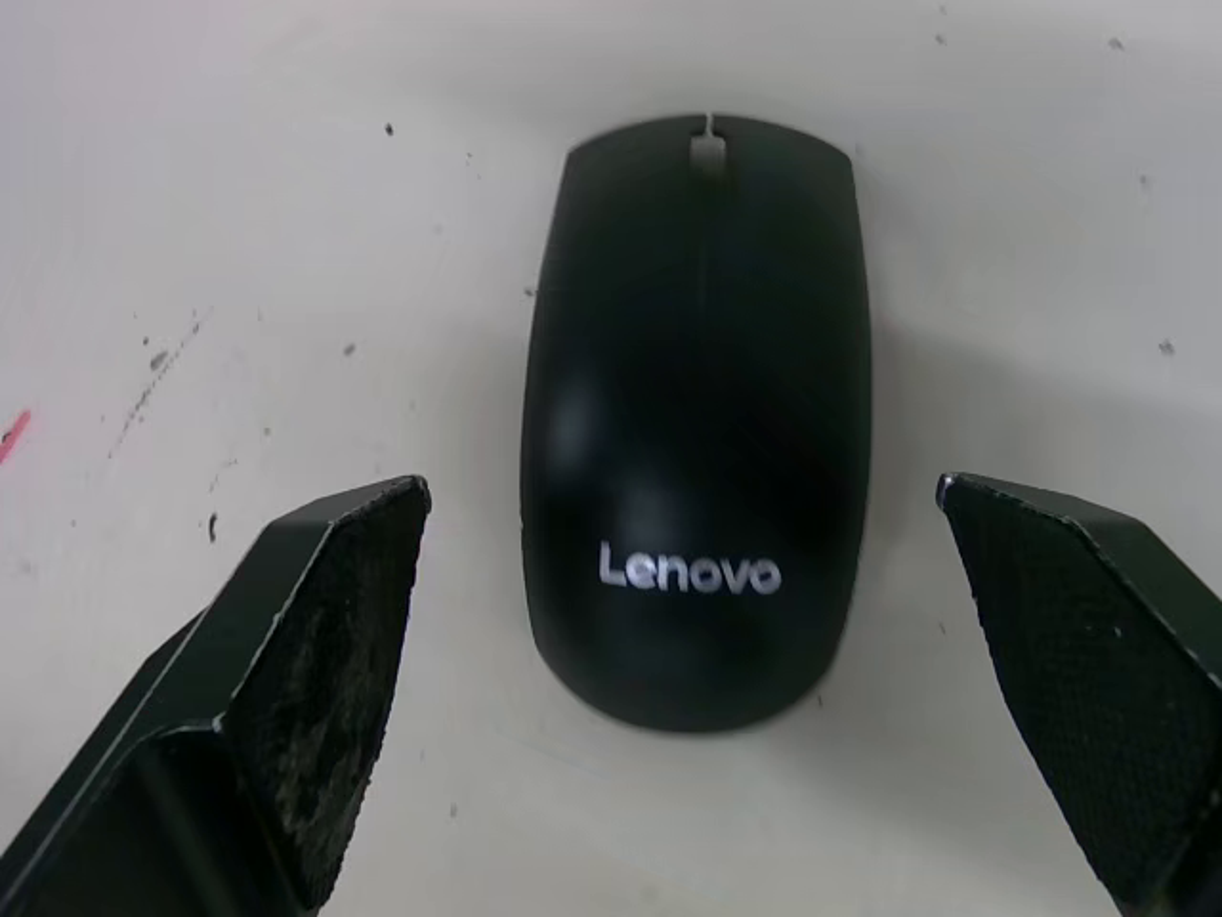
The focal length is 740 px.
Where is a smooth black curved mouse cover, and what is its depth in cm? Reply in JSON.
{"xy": [697, 419], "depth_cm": 11.1}
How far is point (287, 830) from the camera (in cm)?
6.1
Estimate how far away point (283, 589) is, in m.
0.064
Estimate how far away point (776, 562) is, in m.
0.107
